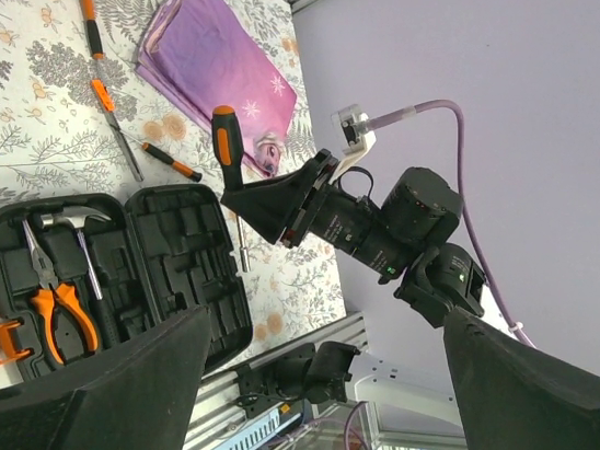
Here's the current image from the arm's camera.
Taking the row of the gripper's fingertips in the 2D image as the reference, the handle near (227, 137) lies above it.
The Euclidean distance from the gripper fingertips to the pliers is 16 inches.
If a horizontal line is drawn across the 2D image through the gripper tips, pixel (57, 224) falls above it.
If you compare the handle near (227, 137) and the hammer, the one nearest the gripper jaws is the handle.
